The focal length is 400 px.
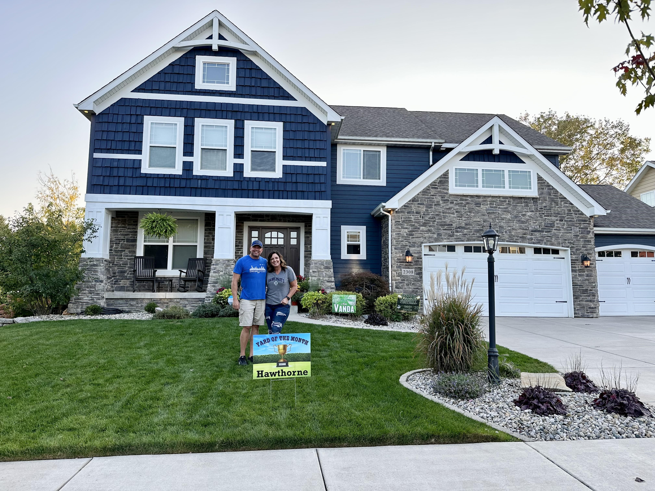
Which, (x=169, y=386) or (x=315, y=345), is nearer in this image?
(x=169, y=386)

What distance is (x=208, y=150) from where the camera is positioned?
12438mm

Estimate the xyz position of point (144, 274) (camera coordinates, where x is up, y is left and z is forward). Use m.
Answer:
(-0.88, 5.55, 12.20)

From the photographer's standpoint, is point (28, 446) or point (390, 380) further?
point (390, 380)

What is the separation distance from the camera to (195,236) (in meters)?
13.5

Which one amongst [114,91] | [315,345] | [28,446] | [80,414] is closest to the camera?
[28,446]

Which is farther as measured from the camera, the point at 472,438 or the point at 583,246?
the point at 583,246

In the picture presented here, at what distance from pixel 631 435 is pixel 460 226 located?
943cm

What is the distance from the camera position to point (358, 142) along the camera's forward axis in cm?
1414

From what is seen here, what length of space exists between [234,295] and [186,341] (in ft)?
7.29

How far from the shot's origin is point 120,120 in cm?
1220

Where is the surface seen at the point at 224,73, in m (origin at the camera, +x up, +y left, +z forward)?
(5.48, 3.28, 12.75)

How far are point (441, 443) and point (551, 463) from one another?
86 cm

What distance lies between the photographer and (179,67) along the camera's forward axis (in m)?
12.5

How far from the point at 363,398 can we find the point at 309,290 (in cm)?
723

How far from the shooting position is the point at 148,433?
361cm

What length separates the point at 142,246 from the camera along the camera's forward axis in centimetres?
1303

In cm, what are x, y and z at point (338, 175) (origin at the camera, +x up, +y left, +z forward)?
(245, -38, 1407)

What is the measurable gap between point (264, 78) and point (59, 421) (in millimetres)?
11391

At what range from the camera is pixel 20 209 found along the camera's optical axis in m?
10.6

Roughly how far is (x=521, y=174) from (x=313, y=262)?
7.33 meters

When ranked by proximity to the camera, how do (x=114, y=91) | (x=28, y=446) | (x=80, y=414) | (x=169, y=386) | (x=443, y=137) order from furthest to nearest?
(x=443, y=137) → (x=114, y=91) → (x=169, y=386) → (x=80, y=414) → (x=28, y=446)

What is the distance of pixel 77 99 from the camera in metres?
12.2
